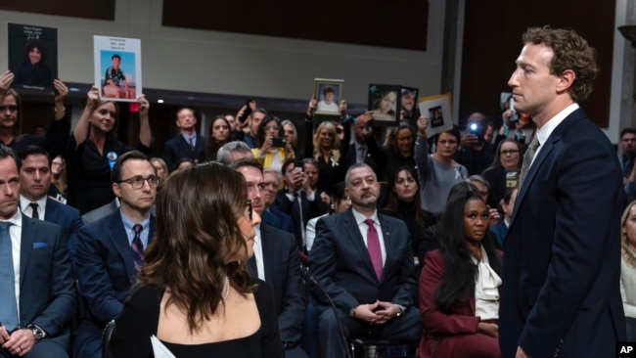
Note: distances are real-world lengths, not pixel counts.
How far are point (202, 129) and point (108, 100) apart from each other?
7679 millimetres

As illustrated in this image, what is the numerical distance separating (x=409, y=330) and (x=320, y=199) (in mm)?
2133

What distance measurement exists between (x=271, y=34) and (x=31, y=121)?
388cm

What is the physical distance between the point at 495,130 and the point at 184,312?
1046 centimetres

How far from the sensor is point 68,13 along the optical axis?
37.9ft

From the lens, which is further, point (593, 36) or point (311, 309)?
point (593, 36)

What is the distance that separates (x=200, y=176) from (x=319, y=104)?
5.67 m

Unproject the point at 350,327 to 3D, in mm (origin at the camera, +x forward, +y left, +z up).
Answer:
(5273, -192, -870)

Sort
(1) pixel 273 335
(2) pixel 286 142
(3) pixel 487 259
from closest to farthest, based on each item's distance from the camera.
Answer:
(1) pixel 273 335, (3) pixel 487 259, (2) pixel 286 142

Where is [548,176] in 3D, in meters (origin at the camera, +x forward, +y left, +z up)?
(2.68, -0.69, 0.01)

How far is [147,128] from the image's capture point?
20.9 ft

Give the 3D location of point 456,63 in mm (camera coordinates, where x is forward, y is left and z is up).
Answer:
(13242, -2040, 1709)

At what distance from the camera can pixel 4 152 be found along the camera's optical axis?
173 inches

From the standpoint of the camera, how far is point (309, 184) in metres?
7.28

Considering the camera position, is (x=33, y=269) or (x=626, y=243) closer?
(x=33, y=269)

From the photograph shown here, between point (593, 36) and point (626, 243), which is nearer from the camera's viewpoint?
point (626, 243)

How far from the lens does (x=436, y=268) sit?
507 cm

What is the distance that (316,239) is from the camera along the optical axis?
553 centimetres

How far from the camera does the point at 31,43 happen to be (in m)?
5.86

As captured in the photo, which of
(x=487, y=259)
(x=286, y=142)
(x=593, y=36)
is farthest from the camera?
(x=593, y=36)

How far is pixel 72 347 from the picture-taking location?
4453mm

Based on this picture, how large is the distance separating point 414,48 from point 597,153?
10903mm

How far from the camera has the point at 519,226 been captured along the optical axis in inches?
109
